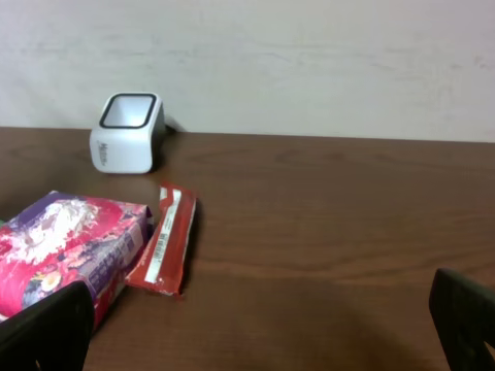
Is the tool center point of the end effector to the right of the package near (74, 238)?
yes
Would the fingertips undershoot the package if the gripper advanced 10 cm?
yes
